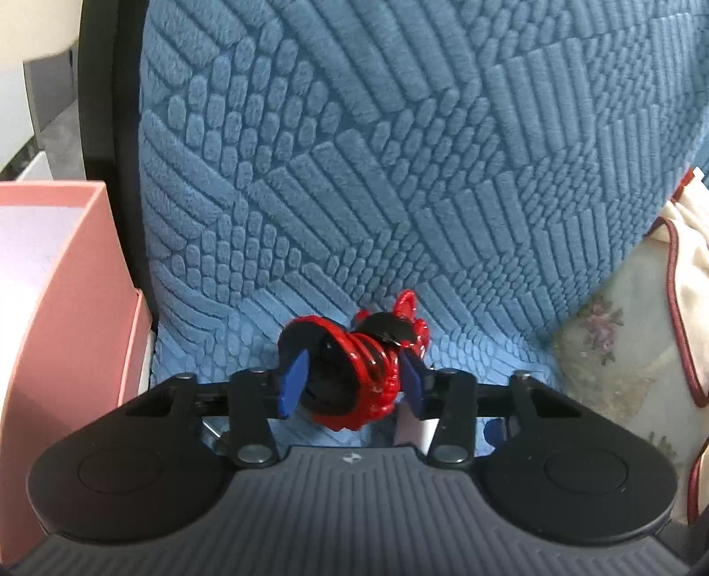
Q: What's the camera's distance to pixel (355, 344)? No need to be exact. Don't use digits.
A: sixteen centimetres
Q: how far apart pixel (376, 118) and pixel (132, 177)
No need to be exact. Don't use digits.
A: twelve centimetres
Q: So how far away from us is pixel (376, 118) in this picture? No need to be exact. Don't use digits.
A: fourteen centimetres
